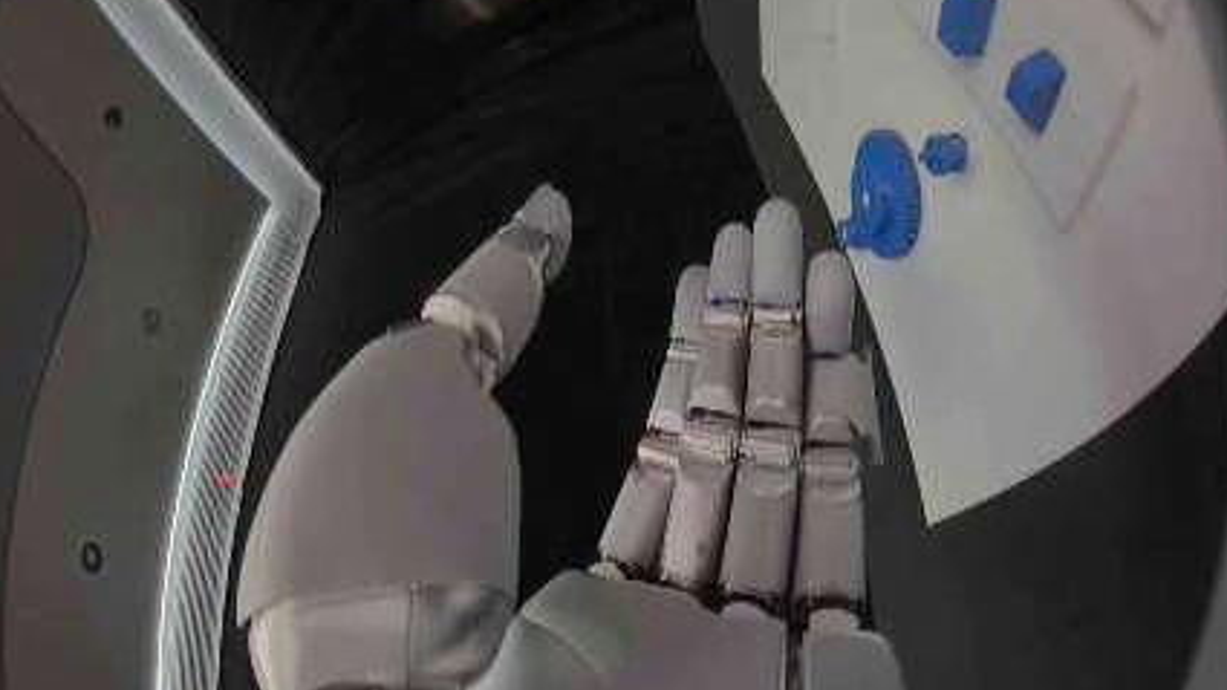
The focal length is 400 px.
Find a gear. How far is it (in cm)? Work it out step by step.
Location: (881, 191)
Opposite edges: (883, 131), (883, 258)
Apparent size = 258 - 131 = 127 px
Real size ≈ 5.7 cm
Distance = focal length · real size / apparent size = 400 · 5.7 / 127 = 18.0 cm
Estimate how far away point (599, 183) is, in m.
0.807
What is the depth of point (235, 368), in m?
1.056
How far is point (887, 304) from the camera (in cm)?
20.4
